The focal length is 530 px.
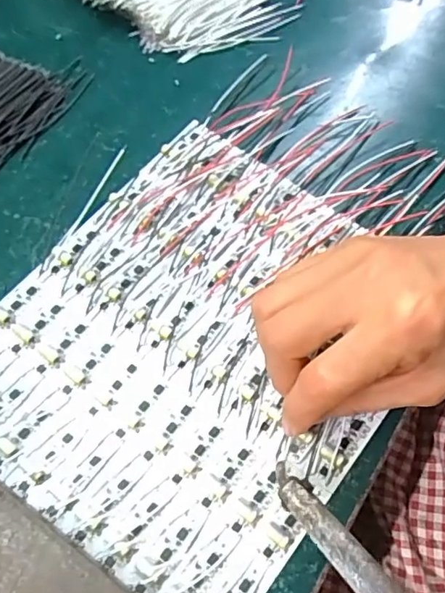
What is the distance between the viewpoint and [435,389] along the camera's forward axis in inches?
8.66

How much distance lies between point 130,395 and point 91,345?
0.035 meters

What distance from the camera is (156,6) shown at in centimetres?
39.3

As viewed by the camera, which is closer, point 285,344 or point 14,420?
point 285,344

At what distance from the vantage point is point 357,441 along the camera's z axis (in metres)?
0.255

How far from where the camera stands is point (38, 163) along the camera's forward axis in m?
0.341

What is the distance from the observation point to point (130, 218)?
312 mm

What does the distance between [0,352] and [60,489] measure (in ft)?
0.260

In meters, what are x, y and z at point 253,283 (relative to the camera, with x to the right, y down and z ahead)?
(0.017, -0.006, 0.295)

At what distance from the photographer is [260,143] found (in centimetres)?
34.3

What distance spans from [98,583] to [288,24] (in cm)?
38.3

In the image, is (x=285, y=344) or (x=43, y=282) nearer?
(x=285, y=344)

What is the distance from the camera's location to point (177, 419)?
0.849 feet

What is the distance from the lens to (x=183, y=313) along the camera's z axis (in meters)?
0.287

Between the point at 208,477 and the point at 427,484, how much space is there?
179mm

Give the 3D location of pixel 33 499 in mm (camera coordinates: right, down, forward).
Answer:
(-87, 94, 237)

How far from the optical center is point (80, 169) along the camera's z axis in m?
0.338

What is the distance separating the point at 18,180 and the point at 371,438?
0.831 feet

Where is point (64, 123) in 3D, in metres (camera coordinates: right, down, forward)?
(-0.102, -0.109, 0.358)

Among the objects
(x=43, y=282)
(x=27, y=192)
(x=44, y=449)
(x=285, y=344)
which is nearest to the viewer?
(x=285, y=344)

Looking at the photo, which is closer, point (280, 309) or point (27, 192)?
point (280, 309)

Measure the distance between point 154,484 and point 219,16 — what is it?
0.327m

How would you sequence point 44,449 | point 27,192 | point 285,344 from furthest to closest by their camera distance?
1. point 27,192
2. point 44,449
3. point 285,344
